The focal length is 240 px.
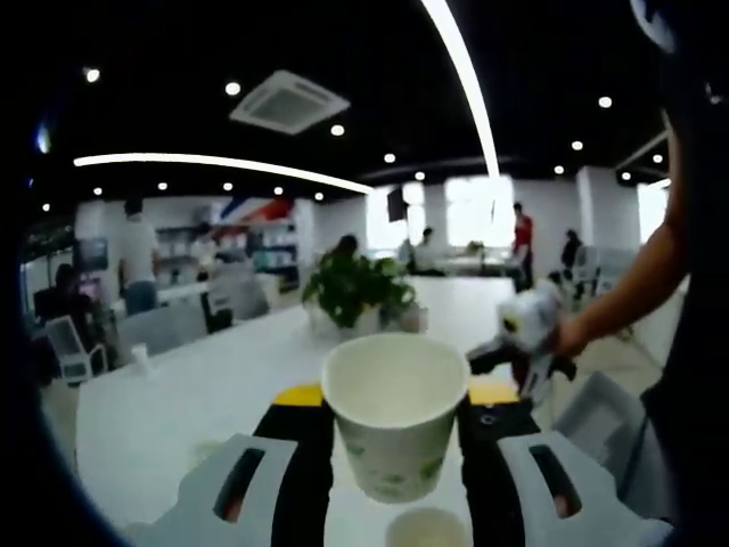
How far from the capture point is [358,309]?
798mm

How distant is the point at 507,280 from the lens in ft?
5.425

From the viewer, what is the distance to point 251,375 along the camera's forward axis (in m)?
0.569

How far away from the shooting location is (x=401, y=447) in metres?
0.077

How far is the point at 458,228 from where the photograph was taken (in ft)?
16.969

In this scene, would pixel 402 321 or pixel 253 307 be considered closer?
pixel 402 321

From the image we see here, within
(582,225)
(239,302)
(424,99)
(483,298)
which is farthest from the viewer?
(582,225)

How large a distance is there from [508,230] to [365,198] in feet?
11.510

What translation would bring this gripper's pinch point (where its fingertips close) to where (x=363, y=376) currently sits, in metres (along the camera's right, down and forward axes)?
(-0.009, -0.003, -0.012)

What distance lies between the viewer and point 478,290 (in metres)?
1.454

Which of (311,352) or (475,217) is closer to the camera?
(311,352)

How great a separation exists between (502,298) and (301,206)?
19.891 ft

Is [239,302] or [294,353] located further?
[239,302]

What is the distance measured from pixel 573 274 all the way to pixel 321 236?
6083mm

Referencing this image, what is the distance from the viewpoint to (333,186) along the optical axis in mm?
6351

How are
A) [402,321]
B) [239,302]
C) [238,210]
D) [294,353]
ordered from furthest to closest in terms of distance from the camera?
1. [238,210]
2. [239,302]
3. [402,321]
4. [294,353]

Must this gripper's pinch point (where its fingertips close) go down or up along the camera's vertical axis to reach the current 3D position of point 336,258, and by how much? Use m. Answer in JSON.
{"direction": "up", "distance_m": 0.128}

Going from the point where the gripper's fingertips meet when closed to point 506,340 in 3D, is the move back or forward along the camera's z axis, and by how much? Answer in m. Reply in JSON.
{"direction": "forward", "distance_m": 0.187}

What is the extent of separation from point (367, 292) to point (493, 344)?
0.499 meters

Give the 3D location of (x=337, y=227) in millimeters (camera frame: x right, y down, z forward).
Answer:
(-1359, -1414, 6379)

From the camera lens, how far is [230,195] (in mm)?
4353

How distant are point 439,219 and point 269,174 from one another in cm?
427.2

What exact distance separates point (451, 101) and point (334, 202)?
4.494 m

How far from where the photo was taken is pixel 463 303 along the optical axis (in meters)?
1.180

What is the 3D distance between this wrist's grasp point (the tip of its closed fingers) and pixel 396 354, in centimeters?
1.3

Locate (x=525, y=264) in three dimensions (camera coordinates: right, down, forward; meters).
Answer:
(1.959, -0.208, 3.055)

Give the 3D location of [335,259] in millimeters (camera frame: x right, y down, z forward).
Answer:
(-187, -72, 850)
